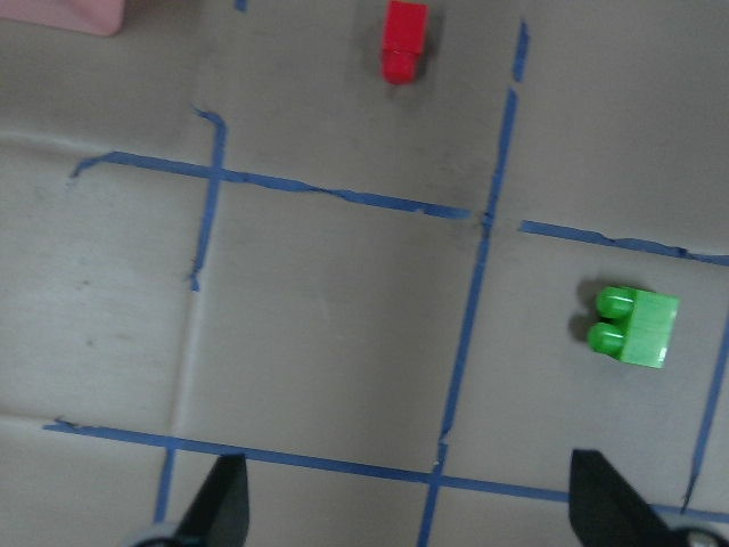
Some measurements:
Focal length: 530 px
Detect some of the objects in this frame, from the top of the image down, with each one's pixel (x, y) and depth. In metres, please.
1. red toy block: [406, 24], 0.413 m
2. green toy block: [636, 326], 0.444 m

